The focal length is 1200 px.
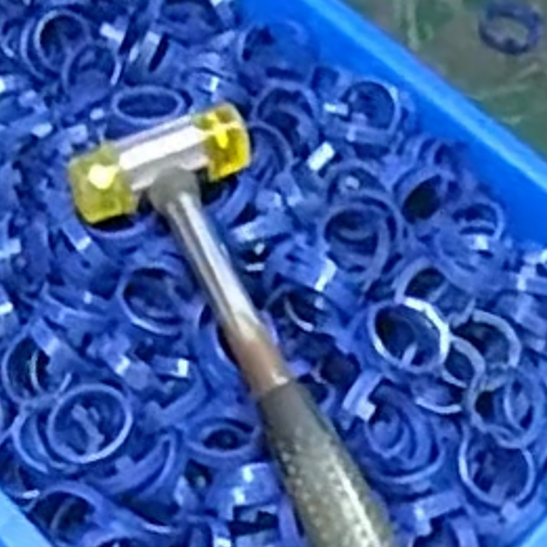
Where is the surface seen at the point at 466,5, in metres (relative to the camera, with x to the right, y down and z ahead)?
(0.090, -0.126, 0.582)

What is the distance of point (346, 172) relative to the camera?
43.3cm

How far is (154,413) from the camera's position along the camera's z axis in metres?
0.374

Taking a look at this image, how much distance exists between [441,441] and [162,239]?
11.4 centimetres

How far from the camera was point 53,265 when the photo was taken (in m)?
0.420

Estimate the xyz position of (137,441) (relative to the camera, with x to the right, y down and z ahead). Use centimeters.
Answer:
(-4.3, 5.3, 37.3)

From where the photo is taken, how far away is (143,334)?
1.315 feet

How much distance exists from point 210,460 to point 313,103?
0.153m

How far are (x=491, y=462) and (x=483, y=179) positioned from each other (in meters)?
0.114

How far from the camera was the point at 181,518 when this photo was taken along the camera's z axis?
37.6cm

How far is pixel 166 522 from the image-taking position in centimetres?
37.4

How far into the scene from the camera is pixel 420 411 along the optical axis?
1.303 ft

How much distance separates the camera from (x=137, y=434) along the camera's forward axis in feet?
1.228

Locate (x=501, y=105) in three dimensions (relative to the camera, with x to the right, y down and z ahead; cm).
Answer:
(10.2, -7.5, 55.8)

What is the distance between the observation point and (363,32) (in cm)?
48.4
